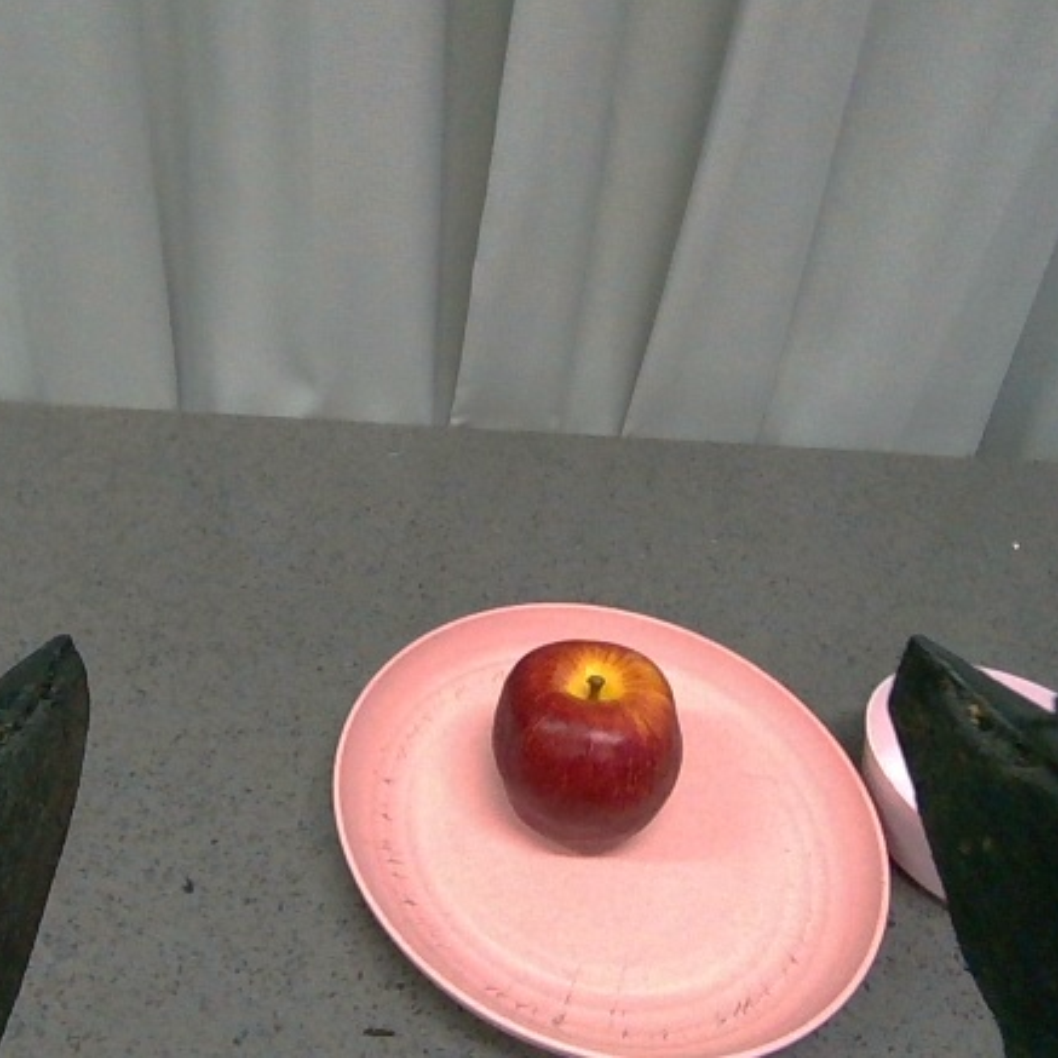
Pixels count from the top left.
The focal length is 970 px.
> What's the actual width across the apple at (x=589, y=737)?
Looks like 74mm.
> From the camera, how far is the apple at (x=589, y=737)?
About 365mm.
